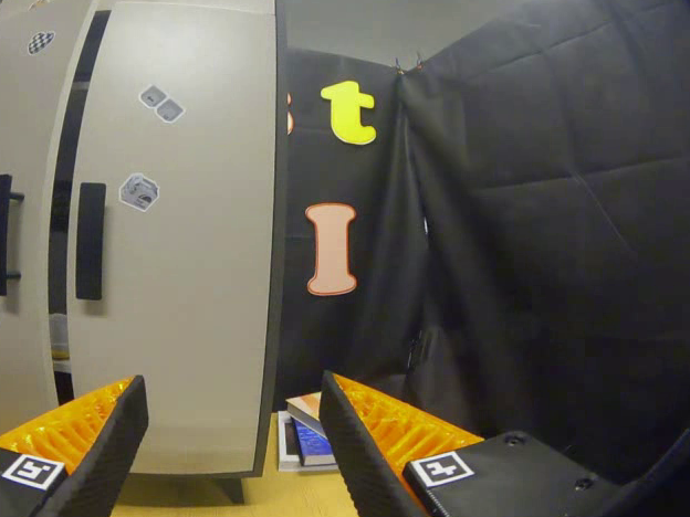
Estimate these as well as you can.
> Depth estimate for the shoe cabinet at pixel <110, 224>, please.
Roughly 12.6 in
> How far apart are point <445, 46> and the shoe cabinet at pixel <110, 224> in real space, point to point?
Roughly 49.2 in
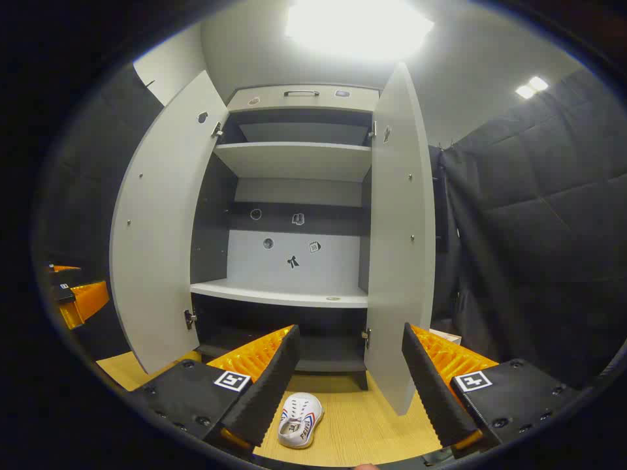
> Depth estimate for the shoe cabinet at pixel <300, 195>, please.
Roughly 30.5 in
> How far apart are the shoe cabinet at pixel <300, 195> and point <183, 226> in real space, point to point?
Roughly 17.6 in
